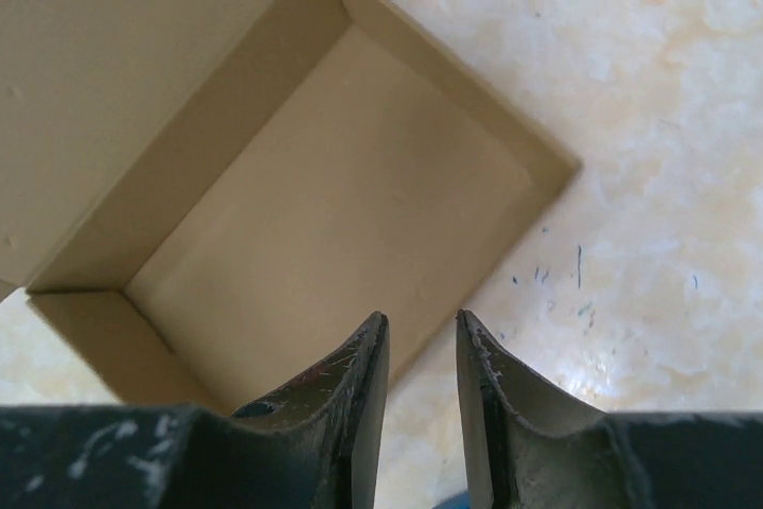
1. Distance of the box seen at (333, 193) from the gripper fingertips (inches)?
About 6.8 inches
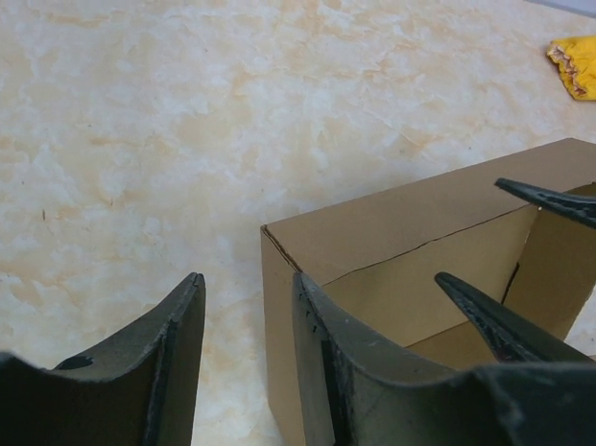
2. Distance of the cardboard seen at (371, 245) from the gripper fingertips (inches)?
About 3.6 inches
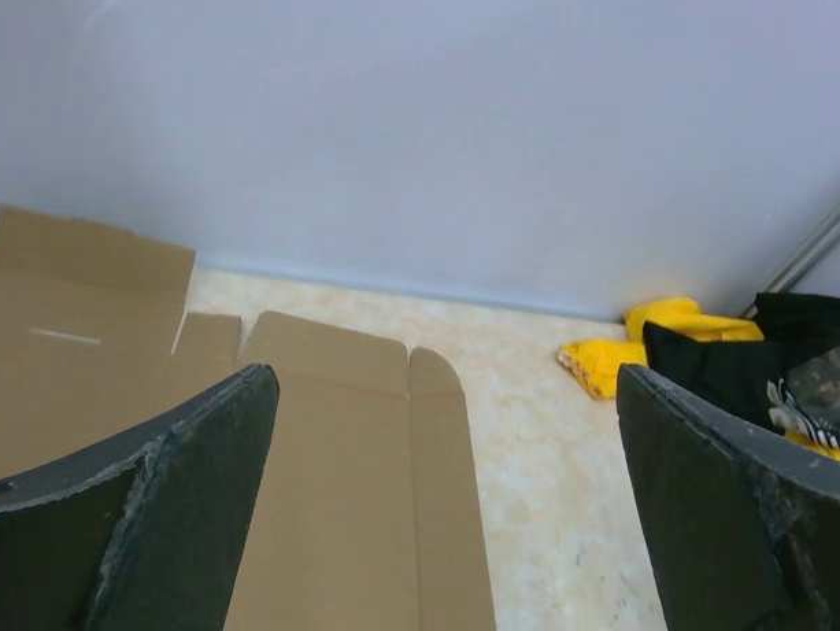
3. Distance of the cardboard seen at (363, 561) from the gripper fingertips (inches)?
About 15.5 inches
